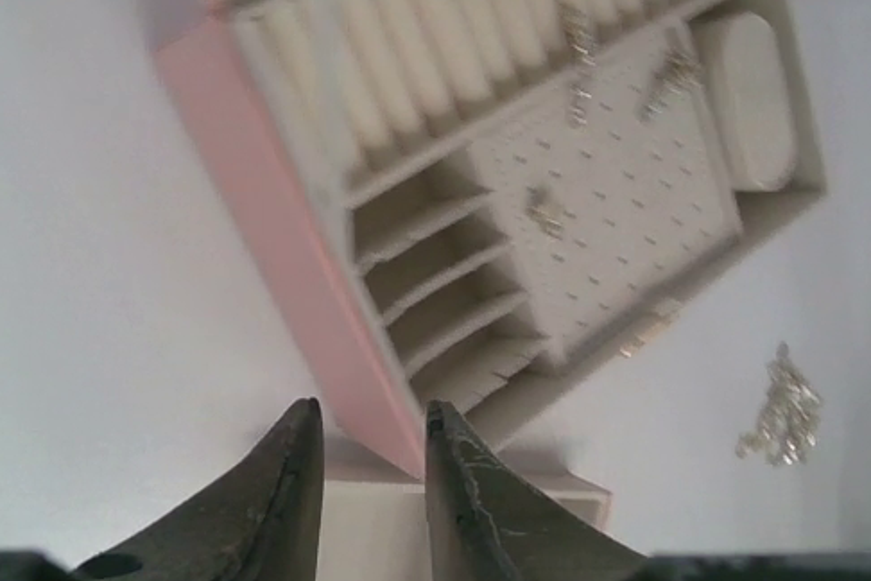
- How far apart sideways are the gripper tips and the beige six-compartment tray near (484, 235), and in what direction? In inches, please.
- right by 1.5 in
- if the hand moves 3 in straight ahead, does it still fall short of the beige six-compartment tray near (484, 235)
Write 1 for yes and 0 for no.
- 1
